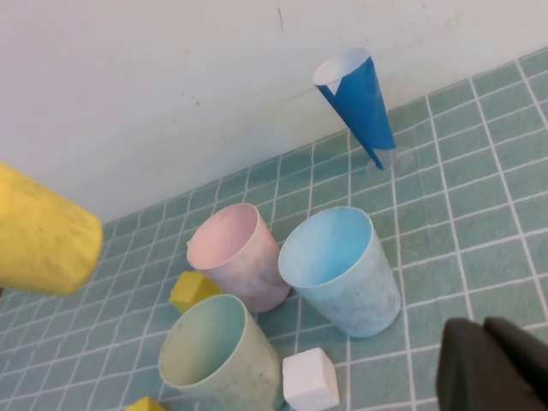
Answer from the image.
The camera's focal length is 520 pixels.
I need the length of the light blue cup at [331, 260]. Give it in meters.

0.102 m or so.

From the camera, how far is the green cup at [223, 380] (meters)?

0.367 m or so.

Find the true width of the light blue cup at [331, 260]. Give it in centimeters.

My estimate is 6.9 cm.

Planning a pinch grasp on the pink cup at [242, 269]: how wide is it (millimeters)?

Approximately 70 mm.

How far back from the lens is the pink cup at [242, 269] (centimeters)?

I'd estimate 45.7 cm.

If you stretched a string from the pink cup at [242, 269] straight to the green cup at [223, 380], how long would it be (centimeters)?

About 11.4 cm, straight-line.

